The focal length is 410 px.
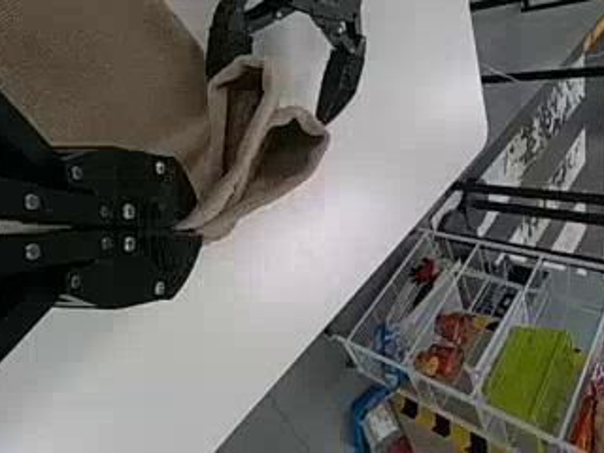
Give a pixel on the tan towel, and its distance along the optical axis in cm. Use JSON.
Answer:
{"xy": [102, 76], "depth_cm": 32.5}

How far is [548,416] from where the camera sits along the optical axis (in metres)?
1.262

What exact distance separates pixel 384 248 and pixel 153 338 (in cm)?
33.9

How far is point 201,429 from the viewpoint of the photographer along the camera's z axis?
1.447ft

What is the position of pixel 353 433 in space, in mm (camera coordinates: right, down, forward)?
(254, 1002, 1968)

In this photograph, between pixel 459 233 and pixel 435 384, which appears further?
pixel 459 233

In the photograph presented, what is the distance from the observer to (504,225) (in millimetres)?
2887

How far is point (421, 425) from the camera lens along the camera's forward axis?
208.8 centimetres

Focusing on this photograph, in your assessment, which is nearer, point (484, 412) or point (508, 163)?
point (484, 412)

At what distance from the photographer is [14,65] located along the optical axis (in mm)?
288

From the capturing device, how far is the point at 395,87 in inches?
21.95

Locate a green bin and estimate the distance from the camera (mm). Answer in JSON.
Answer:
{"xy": [531, 372], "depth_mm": 1306}

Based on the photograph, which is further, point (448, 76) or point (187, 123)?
point (448, 76)

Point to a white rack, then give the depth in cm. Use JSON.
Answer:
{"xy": [487, 244], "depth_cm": 177.8}

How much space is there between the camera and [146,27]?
0.338 m

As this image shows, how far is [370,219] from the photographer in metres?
0.568

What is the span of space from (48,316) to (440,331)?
58.23 inches

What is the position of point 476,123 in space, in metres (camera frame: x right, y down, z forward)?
(0.320, -0.189, 0.722)

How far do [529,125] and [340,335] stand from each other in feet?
7.257

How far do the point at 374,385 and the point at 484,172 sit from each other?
1.485 meters
